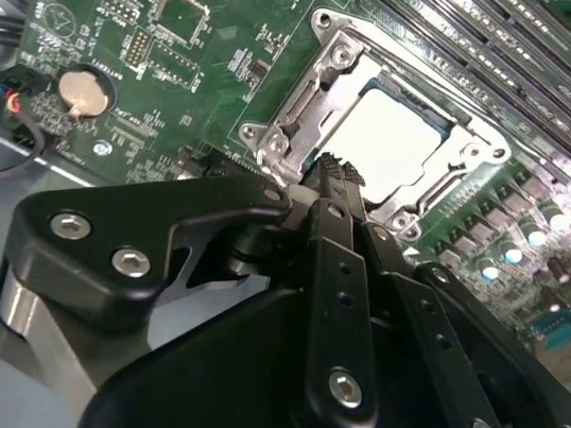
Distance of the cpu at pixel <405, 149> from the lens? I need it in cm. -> Estimated at 17.4cm.
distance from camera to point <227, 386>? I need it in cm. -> 6.3cm from the camera.
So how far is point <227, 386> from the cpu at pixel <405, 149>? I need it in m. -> Approximately 0.136m.
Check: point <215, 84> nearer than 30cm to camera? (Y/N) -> Y
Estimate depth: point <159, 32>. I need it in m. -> 0.163m from the camera.
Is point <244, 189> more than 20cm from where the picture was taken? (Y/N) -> N
